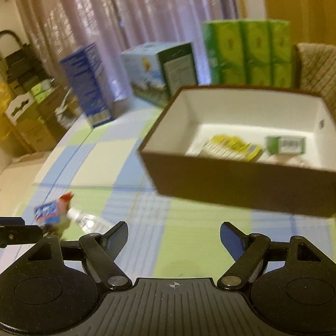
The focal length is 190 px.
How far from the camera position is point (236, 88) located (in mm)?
399

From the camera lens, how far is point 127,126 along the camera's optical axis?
0.61 meters

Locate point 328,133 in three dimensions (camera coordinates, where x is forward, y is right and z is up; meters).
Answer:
(0.289, 0.323, 0.076)

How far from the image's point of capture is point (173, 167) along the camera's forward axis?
0.30m

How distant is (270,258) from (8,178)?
175.4 cm

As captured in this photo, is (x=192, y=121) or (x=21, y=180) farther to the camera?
(x=21, y=180)

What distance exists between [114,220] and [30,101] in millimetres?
1569

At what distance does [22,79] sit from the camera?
1.33 meters

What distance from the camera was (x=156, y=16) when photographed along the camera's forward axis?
3.660 feet

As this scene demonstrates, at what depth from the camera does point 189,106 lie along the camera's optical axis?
48.4 centimetres

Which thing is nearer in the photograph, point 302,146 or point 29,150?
point 302,146

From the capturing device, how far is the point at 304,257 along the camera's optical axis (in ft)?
0.21

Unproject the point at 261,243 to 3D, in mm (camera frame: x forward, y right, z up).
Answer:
(79, 44, -35)

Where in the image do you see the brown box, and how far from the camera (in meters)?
(249,186), 0.267 meters

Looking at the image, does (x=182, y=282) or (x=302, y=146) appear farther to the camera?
(x=302, y=146)

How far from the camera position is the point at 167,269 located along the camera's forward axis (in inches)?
10.79

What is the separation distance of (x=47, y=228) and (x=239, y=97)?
0.52 m

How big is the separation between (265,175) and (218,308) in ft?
0.76
